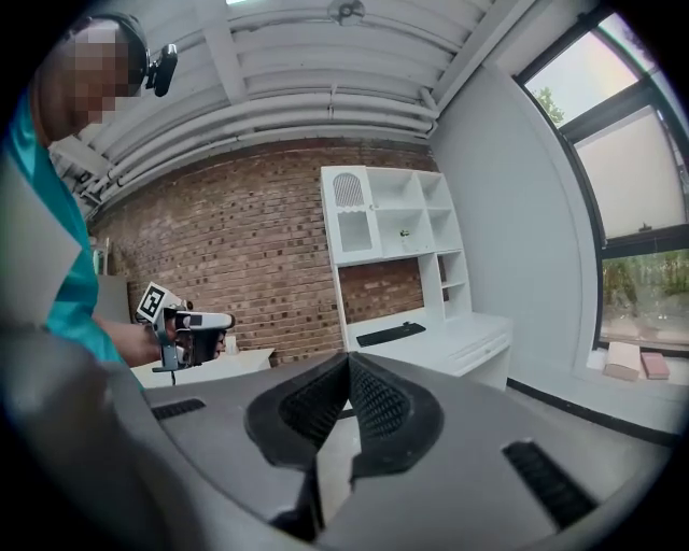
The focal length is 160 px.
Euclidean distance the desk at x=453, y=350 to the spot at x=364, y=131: 1997 mm
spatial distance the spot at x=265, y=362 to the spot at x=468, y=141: 2433 mm
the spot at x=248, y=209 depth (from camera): 1164 mm
